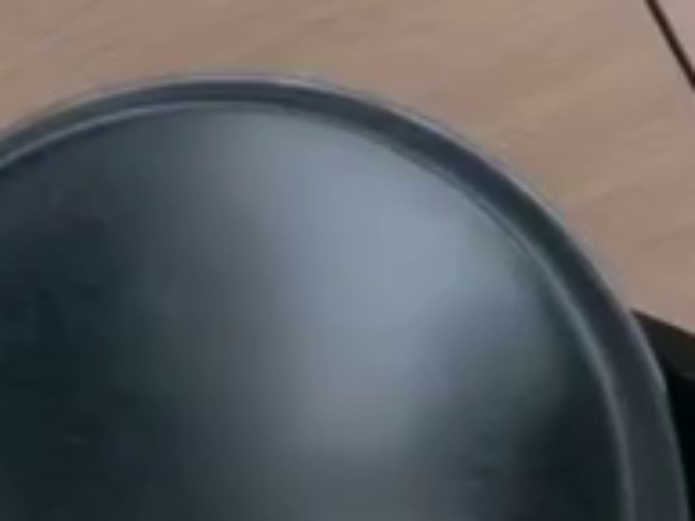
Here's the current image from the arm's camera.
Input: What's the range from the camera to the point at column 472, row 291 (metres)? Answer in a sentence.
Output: The point at column 472, row 291 lies at roughly 0.088 metres from the camera.
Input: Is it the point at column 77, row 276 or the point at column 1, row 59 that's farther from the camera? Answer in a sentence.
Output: For the point at column 77, row 276 versus the point at column 1, row 59, the deeper object is the point at column 1, row 59.
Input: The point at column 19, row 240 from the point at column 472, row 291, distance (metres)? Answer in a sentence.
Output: The point at column 19, row 240 and the point at column 472, row 291 are 0.033 metres apart.
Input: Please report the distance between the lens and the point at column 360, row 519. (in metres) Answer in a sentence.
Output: The distance from the camera to the point at column 360, row 519 is 0.085 metres.
